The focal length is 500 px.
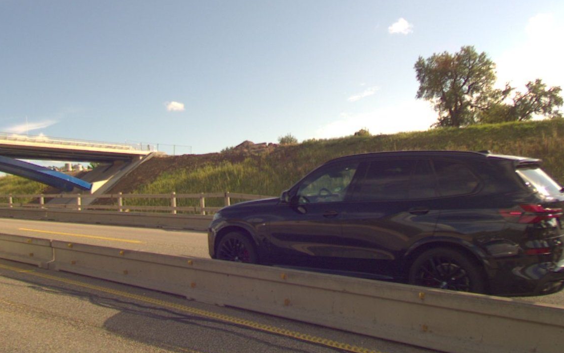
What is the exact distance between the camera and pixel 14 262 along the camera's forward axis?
29.8 feet

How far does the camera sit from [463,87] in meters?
67.3

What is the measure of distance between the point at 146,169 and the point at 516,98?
173ft

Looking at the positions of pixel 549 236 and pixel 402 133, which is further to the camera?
pixel 402 133

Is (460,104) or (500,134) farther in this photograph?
(460,104)

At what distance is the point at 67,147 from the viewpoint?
71.2m

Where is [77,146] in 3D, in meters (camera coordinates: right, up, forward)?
(-30.69, 4.40, 73.20)

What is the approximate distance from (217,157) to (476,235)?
226 ft

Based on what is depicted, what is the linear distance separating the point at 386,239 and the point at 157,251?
22.8 feet

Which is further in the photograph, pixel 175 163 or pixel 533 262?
pixel 175 163

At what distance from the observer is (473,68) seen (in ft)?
208

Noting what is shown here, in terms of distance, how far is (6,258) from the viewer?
936 cm

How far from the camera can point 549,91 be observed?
5669cm

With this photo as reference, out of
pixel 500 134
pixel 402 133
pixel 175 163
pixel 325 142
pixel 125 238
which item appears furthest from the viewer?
pixel 175 163

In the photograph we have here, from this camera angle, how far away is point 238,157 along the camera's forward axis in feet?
226

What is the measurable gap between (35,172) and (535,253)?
74883 millimetres

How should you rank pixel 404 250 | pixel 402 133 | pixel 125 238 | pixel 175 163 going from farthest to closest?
1. pixel 175 163
2. pixel 402 133
3. pixel 125 238
4. pixel 404 250

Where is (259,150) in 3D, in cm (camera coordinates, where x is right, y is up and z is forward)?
(-319, 348, 6874)

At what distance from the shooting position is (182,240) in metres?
13.5

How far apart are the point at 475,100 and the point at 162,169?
4693cm

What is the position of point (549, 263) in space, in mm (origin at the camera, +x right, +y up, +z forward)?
(2373, -755, 4528)

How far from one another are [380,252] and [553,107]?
5862cm

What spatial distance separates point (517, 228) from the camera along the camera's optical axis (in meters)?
4.72
